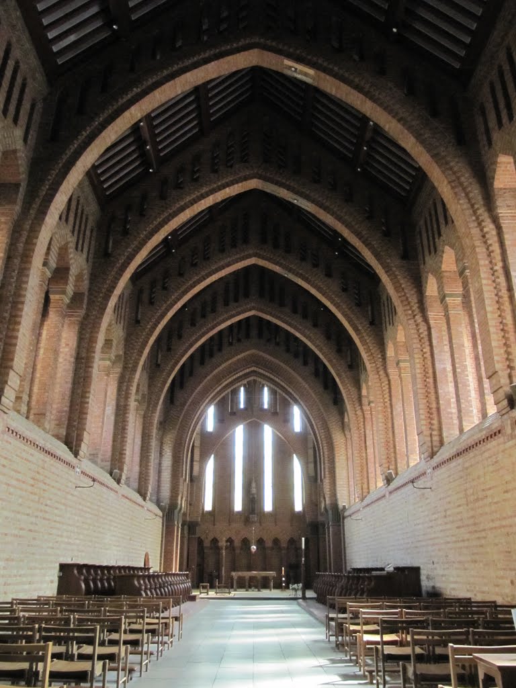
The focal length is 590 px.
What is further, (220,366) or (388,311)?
(220,366)

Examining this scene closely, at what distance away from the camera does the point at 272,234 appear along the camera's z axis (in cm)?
2159

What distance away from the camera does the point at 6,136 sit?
1091 centimetres

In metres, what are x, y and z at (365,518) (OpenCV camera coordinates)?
(4.12, 6.66, 22.44)

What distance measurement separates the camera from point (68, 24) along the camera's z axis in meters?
11.8

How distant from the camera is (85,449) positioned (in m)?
14.8

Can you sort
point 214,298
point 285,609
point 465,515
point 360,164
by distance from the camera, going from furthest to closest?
point 214,298 → point 285,609 → point 360,164 → point 465,515

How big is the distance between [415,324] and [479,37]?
7030 mm

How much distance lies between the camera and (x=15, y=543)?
10609mm

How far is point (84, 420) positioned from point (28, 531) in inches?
155

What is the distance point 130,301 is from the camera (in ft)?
67.3

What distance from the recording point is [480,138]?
1208 centimetres

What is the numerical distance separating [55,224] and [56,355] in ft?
11.3

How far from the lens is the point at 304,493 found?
121 feet

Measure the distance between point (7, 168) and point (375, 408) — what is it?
13844mm

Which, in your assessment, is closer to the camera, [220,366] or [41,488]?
[41,488]

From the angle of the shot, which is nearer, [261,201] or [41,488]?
[41,488]

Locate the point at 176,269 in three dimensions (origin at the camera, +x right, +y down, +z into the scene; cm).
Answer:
(-295, -268, 2119)

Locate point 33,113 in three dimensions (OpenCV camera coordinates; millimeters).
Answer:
(-4640, -4751, 12117)

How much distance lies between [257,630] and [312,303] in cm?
1465

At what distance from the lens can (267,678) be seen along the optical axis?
24.4ft

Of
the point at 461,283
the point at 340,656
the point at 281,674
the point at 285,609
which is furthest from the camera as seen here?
the point at 285,609

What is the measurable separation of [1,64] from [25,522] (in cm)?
841
